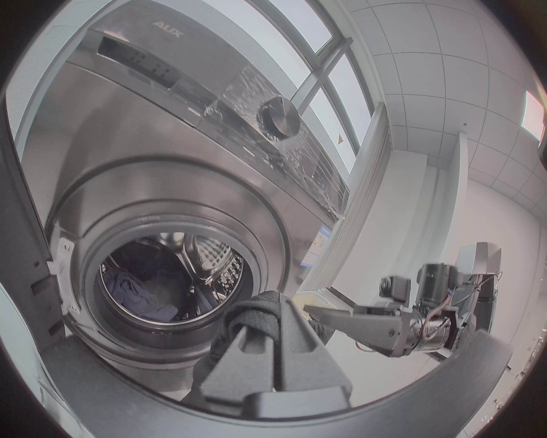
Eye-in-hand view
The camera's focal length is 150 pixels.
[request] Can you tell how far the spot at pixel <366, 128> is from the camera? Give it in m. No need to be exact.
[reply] 1.68
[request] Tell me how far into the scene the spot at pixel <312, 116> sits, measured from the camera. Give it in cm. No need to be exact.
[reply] 112
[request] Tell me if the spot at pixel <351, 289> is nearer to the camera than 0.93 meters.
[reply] no
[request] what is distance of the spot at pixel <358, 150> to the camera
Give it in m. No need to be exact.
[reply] 1.73
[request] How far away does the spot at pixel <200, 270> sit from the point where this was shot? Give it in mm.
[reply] 514
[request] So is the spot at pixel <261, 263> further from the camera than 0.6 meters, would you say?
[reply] no
